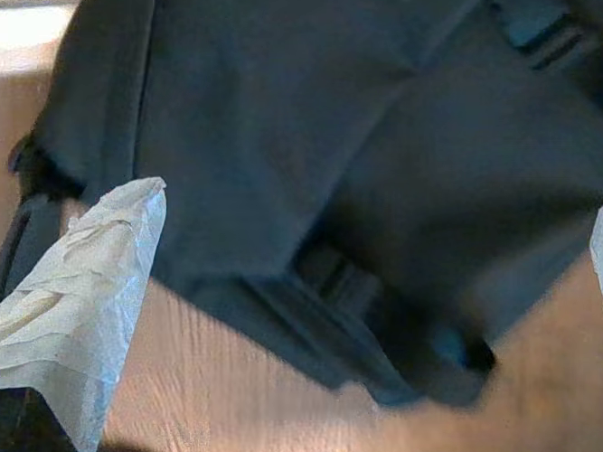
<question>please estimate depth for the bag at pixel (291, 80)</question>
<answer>11.5 inches</answer>
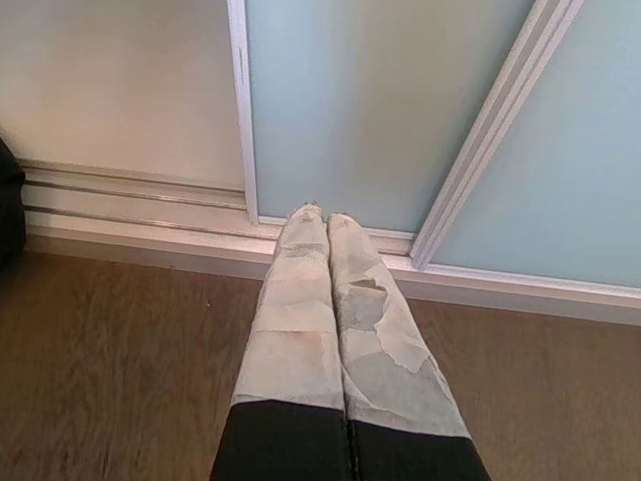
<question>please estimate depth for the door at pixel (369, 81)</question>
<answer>18.8 inches</answer>
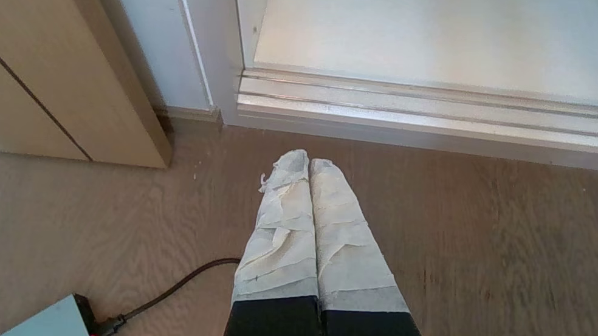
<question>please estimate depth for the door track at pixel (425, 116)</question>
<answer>30.9 inches</answer>
